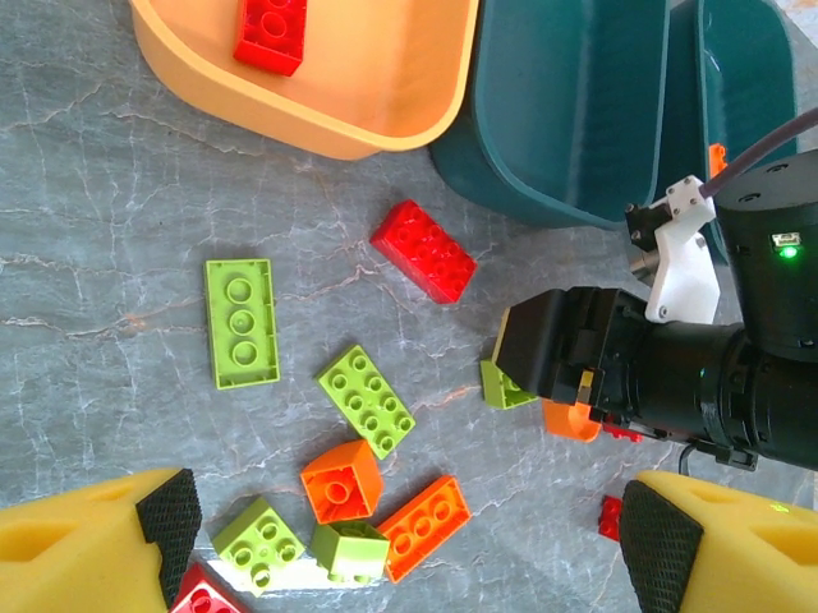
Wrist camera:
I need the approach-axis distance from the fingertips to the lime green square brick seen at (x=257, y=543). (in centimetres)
About 10cm, forward only.
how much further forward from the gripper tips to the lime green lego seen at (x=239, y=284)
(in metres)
0.17m forward.
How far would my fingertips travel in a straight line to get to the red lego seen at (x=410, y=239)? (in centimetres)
22cm away.
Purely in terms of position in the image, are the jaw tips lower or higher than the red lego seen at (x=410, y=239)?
In the image, the jaw tips appear lower than the red lego seen at (x=410, y=239).
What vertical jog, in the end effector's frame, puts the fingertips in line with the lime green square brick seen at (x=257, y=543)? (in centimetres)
You'd move 14cm down.
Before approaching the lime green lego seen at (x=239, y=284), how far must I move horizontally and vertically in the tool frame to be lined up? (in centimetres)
You'd move 9cm left and 3cm down.
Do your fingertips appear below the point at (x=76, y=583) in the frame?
No.
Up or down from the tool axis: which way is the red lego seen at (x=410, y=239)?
Move the gripper down.
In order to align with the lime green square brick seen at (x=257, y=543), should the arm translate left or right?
That's left.
